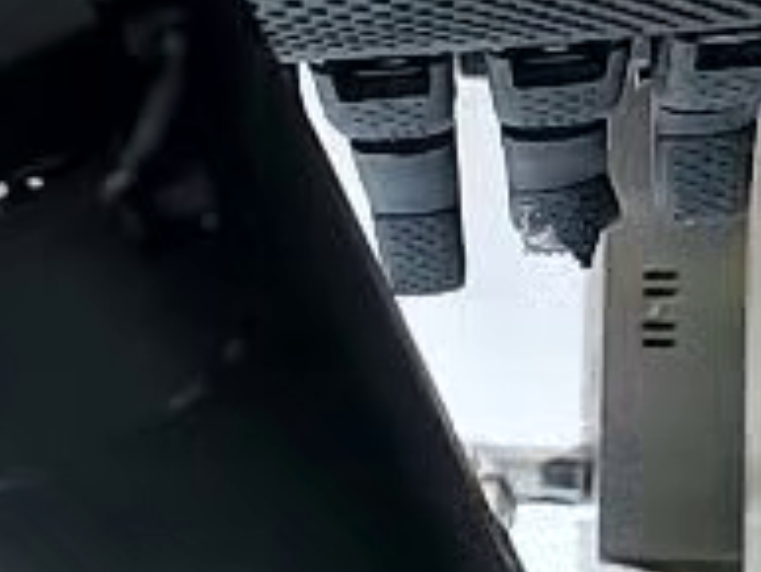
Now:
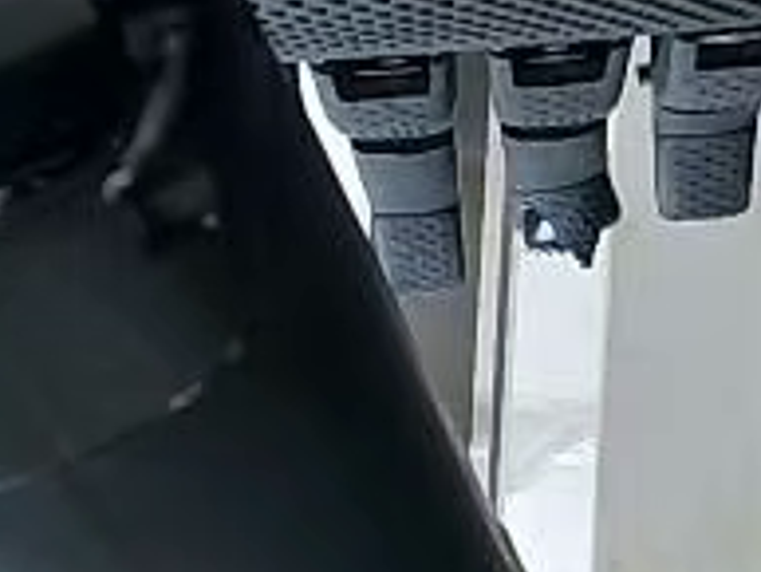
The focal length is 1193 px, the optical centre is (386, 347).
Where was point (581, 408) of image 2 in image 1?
out of view
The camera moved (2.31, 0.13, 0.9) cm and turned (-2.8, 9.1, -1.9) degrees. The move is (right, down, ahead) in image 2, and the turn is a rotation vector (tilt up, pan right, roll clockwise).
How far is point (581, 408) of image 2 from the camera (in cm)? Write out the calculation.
Same point in image 1: out of view, so can't triangulate
Estimated depth ≈ 29.4 cm
